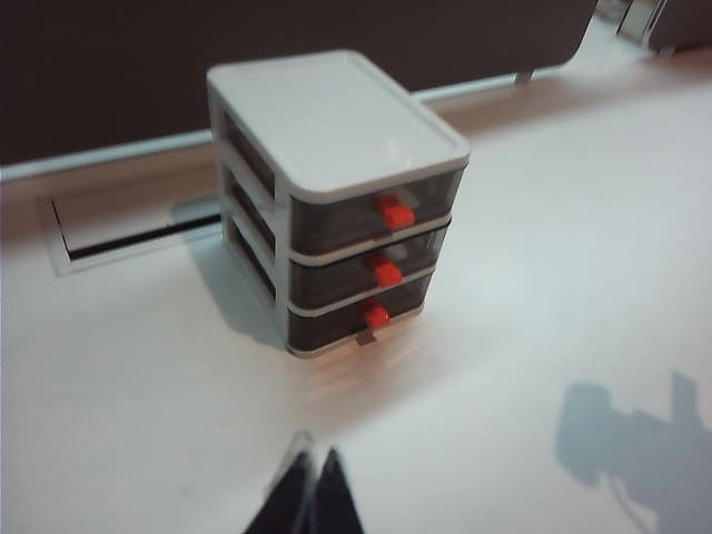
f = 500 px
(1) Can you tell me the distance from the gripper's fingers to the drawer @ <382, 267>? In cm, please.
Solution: 26.6 cm.
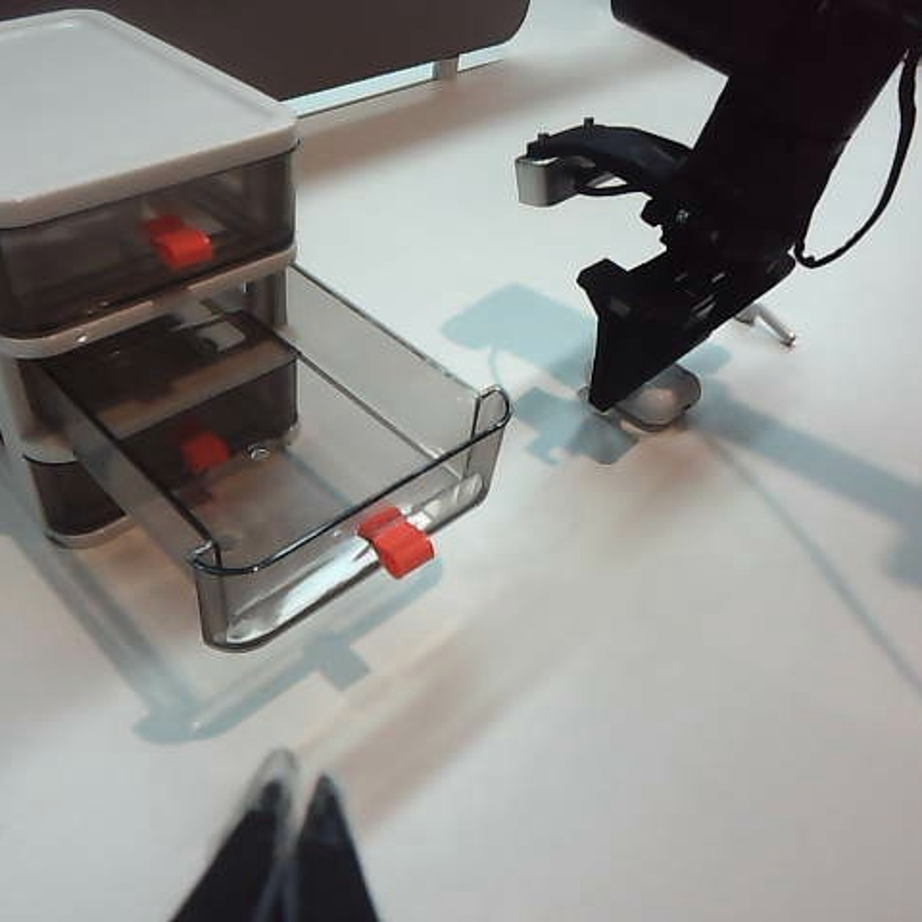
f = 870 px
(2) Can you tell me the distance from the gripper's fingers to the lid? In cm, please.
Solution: 30.1 cm.
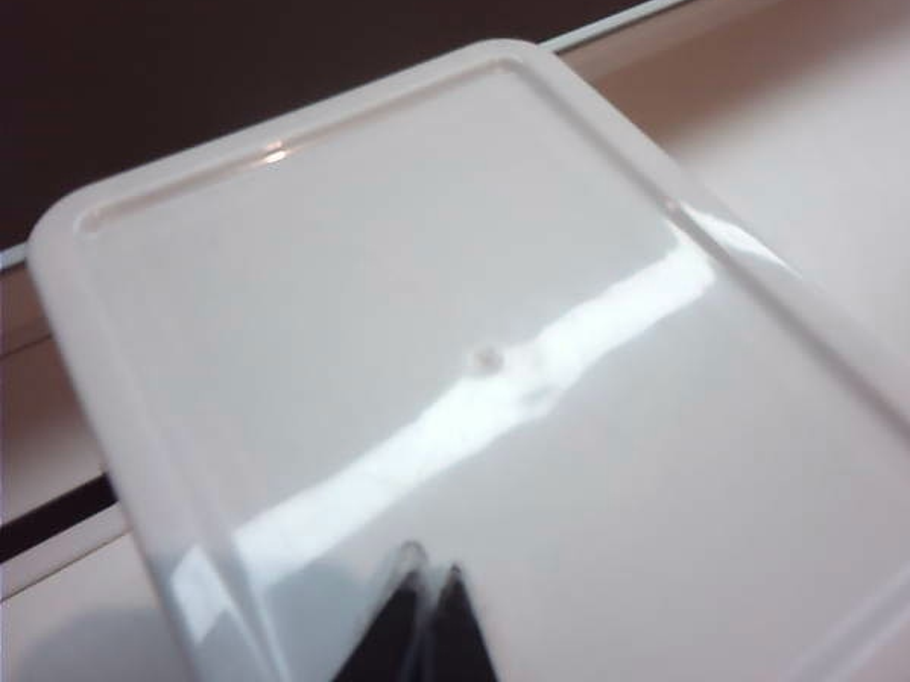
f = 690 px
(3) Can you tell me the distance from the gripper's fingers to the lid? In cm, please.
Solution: 5.0 cm.
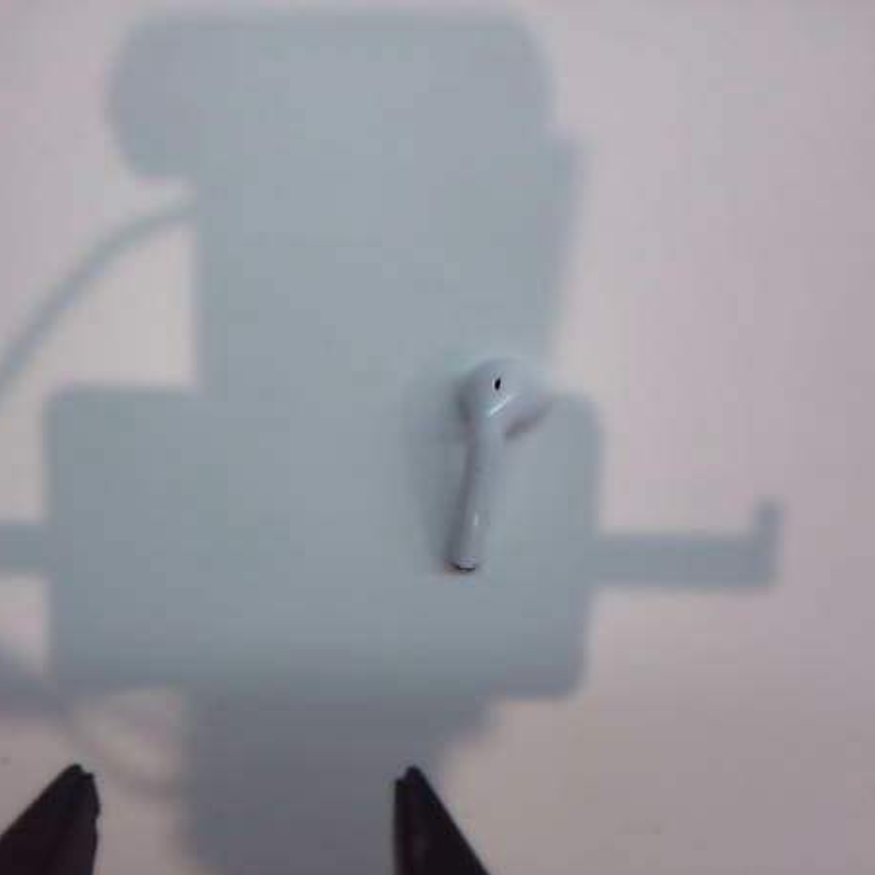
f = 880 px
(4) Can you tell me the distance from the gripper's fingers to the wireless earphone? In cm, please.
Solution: 10.8 cm.
